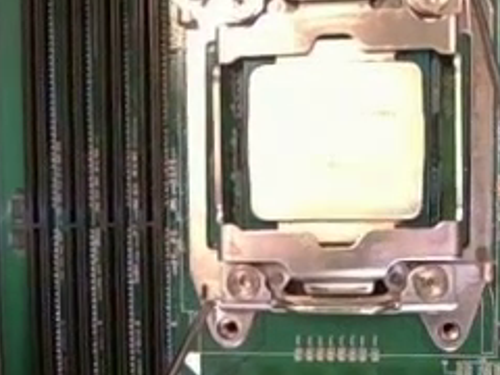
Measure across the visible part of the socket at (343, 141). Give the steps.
Actual span ≈ 7.7 cm
Edges: (187, 143), (493, 140)
Apparent span = √((493 − 187)² + (143 − 140)²) = 306 px
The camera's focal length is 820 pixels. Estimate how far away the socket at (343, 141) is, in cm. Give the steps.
Distance from the camera = focal length × actual span ÷ apparent span = 820 × 7.7 ÷ 306 = 20.6 cm
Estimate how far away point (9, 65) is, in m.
0.219
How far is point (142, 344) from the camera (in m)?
0.217
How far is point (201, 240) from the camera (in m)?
0.213
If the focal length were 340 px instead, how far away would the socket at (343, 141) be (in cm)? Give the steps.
Distance from the camera = focal length × actual span ÷ apparent span = 340 × 7.7 ÷ 306 = 8.6 cm
